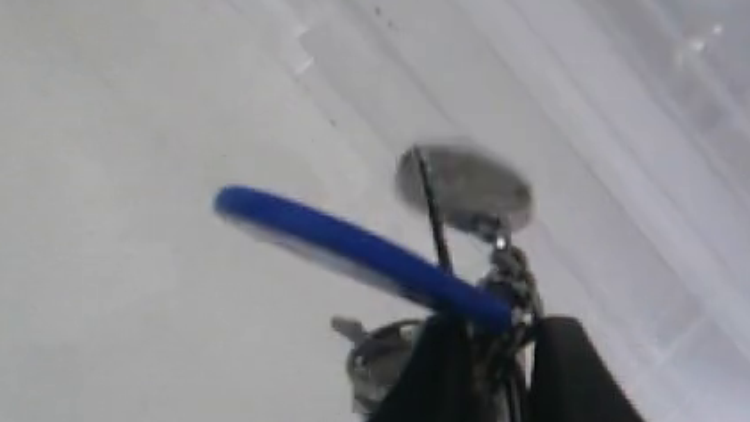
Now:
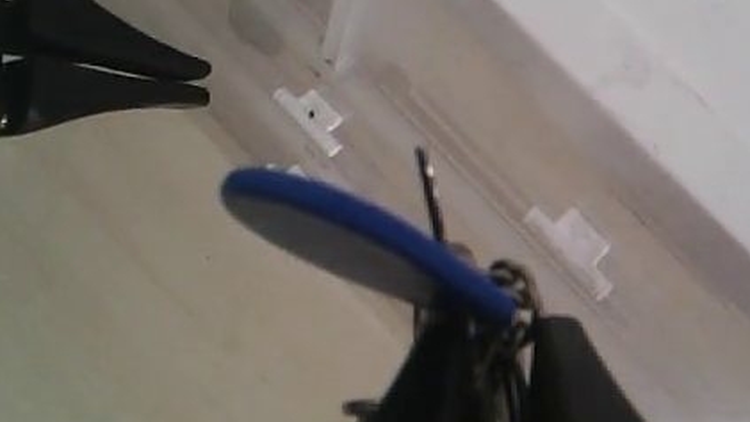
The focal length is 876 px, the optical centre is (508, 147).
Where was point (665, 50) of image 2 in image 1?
out of view
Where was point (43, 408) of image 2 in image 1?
out of view
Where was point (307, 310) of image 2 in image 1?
[329, 138]
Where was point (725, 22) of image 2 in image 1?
out of view
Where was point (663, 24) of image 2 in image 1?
out of view
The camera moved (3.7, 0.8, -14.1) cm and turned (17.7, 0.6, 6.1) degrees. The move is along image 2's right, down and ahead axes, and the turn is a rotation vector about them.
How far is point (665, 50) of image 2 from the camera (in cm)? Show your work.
Match in image 1: out of view, so can't triangulate
Estimated depth ≈ 19.3 cm
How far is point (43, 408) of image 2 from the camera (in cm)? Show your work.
Match in image 1: out of view, so can't triangulate
Estimated depth ≈ 33.1 cm
